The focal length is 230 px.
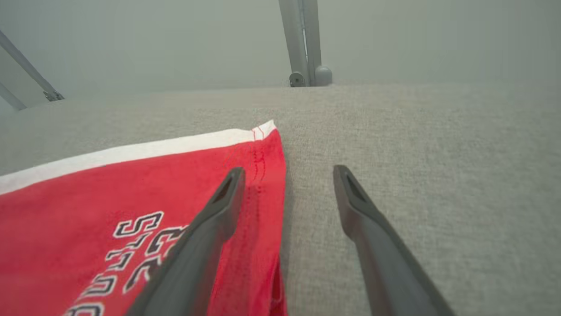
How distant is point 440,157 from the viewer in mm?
134

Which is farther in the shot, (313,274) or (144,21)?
(144,21)

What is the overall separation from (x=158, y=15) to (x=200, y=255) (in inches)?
24.89

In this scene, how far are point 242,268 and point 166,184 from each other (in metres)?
0.070

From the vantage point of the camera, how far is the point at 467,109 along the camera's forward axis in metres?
0.165

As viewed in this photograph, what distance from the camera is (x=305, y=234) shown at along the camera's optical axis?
0.373ft

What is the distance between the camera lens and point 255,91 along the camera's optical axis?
0.846 feet

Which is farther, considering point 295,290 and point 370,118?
point 370,118

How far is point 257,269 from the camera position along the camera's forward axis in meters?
0.097

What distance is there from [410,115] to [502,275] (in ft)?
0.378

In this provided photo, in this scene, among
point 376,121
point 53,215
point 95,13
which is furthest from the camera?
point 95,13

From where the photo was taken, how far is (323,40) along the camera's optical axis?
47.5 cm

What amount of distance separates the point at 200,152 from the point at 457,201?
148 mm

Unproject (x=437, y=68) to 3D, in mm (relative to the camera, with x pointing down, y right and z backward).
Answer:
(-182, 318, -447)

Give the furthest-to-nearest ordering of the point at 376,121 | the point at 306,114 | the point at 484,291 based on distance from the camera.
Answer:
the point at 306,114 → the point at 376,121 → the point at 484,291

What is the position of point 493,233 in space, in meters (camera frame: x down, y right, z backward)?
(0.034, 0.097, -0.099)

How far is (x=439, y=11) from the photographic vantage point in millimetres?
378

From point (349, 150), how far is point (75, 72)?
0.986 m

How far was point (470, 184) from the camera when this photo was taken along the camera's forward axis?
0.388ft

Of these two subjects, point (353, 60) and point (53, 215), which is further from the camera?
point (353, 60)

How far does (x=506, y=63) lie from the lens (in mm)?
401

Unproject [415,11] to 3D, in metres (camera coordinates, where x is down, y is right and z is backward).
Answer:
(-0.261, 0.241, -0.389)

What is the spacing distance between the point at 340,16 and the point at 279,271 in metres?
0.481
